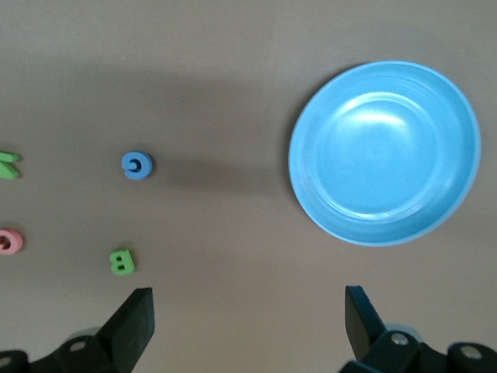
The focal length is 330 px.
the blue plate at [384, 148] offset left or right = 13.8 cm right
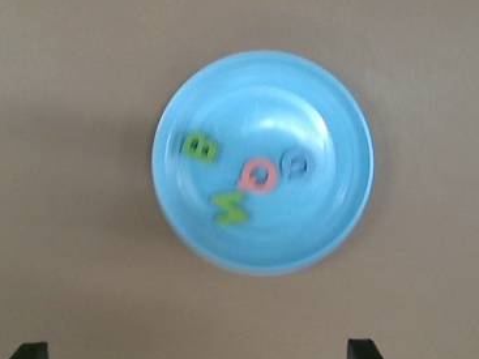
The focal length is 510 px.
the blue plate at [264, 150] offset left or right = 4.4 cm right
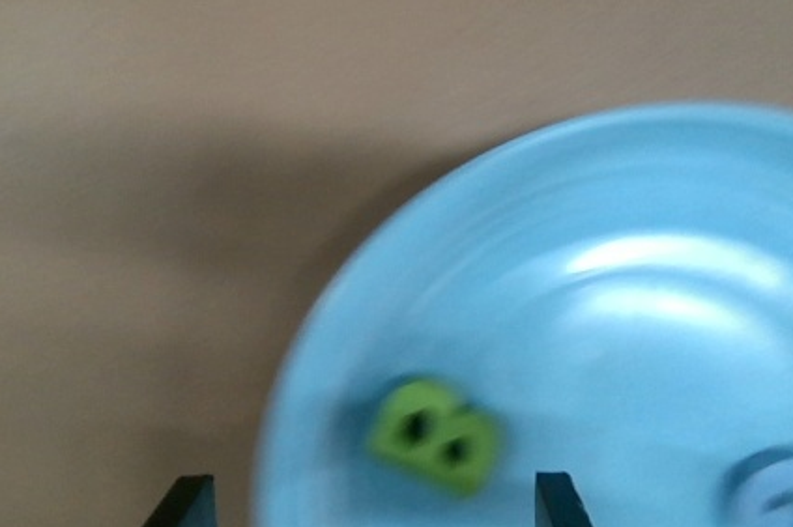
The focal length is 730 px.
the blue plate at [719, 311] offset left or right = 8.8 cm right
